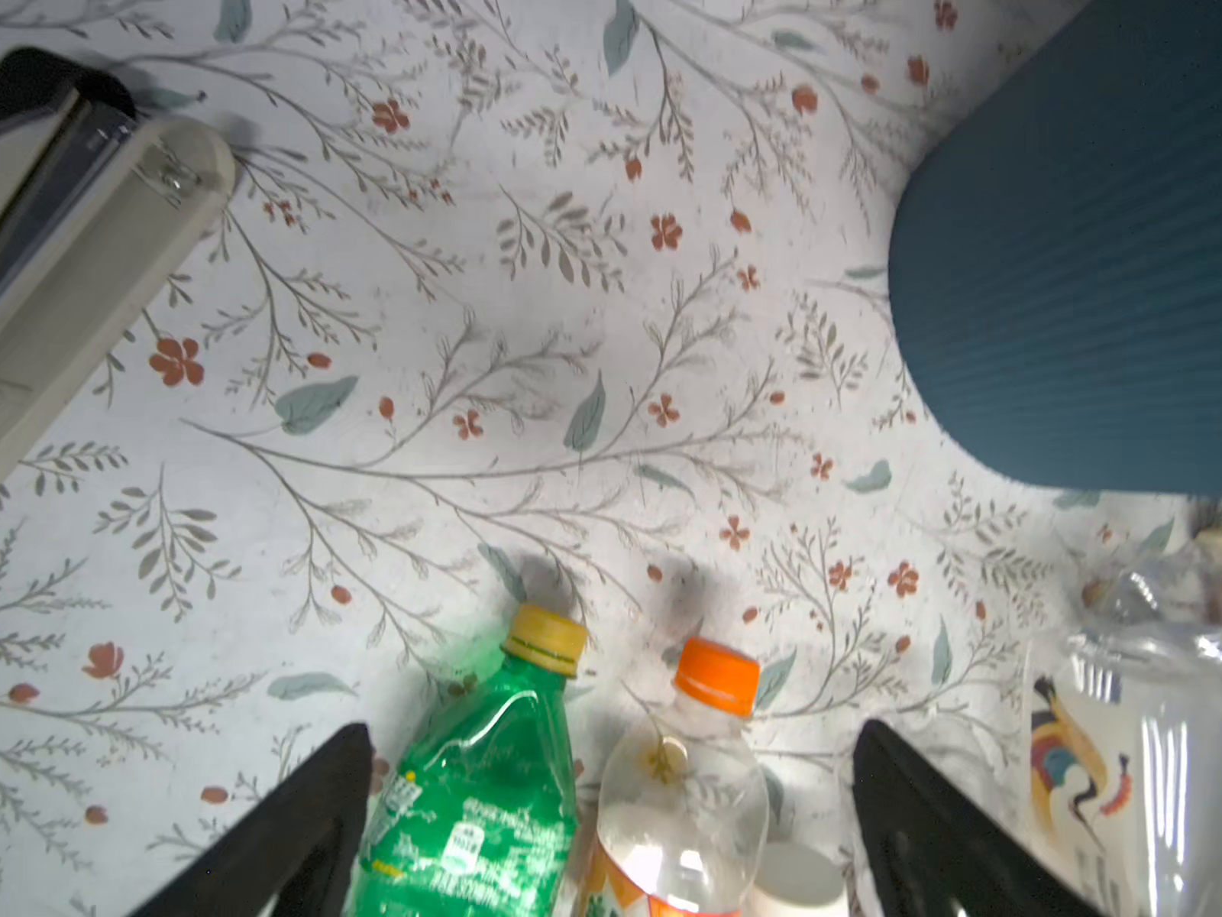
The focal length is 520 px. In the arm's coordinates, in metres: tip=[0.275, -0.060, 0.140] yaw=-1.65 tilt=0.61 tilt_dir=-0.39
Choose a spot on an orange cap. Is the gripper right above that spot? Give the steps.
Orange cap: at (718, 676)
Spot straight below the gripper: (547, 637)
Offset right in the picture ~ 0.062 m
Offset up in the picture ~ -0.013 m
Picture right, in the arm's axes = (cos(yaw), sin(yaw)) = (cos(-1.65), sin(-1.65)) = (-0.079, -0.997)
Picture up, in the arm's axes = (-sin(yaw), cos(yaw)) = (0.997, -0.079)
Move = offset right * picture right + offset up * picture up = 0.062 * (-0.079, -0.997) + (-0.013) * (0.997, -0.079) = (-0.018, -0.061) m
Goal = tip + move = (0.275, -0.060) + (-0.018, -0.061) = (0.257, -0.121) m
Length of the move = sqrt((-0.018)**2 + (-0.061)**2) = 0.064 m
Lined up (within 0.02 m)? 0.064 >= 0.02, so no
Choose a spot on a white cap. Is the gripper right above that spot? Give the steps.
White cap: at (800, 886)
Spot straight below the gripper: (547, 637)
Offset right in the picture ~ 0.102 m
Offset up in the picture ~ -0.096 m
Picture right, in the arm's axes = (cos(yaw), sin(yaw)) = (cos(-1.65), sin(-1.65)) = (-0.079, -0.997)
Picture up, in the arm's axes = (-sin(yaw), cos(yaw)) = (0.997, -0.079)
Move = offset right * picture right + offset up * picture up = 0.102 * (-0.079, -0.997) + (-0.096) * (0.997, -0.079) = (-0.104, -0.094) m
Goal = tip + move = (0.275, -0.060) + (-0.104, -0.094) = (0.171, -0.154) m
Length of the move = sqrt((-0.104)**2 + (-0.094)**2) = 0.140 m
Lined up (within 0.02 m)? 0.140 >= 0.02, so no
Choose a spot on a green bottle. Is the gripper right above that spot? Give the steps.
Green bottle: at (473, 823)
Spot straight below the gripper: (547, 637)
Offset right in the picture ~ -0.025 m
Offset up in the picture ~ -0.055 m
Picture right, in the arm's axes = (cos(yaw), sin(yaw)) = (cos(-1.65), sin(-1.65)) = (-0.079, -0.997)
Picture up, in the arm's axes = (-sin(yaw), cos(yaw)) = (0.997, -0.079)
Move = offset right * picture right + offset up * picture up = -0.025 * (-0.079, -0.997) + (-0.055) * (0.997, -0.079) = (-0.053, 0.029) m
Goal = tip + move = (0.275, -0.060) + (-0.053, 0.029) = (0.222, -0.031) m
Length of the move = sqrt((-0.053)**2 + 0.029**2) = 0.060 m
Lined up (within 0.02 m)? 0.060 >= 0.02, so no
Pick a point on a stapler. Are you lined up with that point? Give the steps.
Stapler: at (71, 199)
Spot straight below the gripper: (547, 637)
Offset right in the picture ~ -0.161 m
Offset up in the picture ~ 0.142 m
Picture right, in the arm's axes = (cos(yaw), sin(yaw)) = (cos(-1.65), sin(-1.65)) = (-0.079, -0.997)
Picture up, in the arm's axes = (-sin(yaw), cos(yaw)) = (0.997, -0.079)
Move = offset right * picture right + offset up * picture up = -0.161 * (-0.079, -0.997) + 0.142 * (0.997, -0.079) = (0.154, 0.149) m
Goal = tip + move = (0.275, -0.060) + (0.154, 0.149) = (0.429, 0.089) m
Length of the move = sqrt(0.154**2 + 0.149**2) = 0.214 m
Lined up (within 0.02 m)? 0.214 >= 0.02, so no
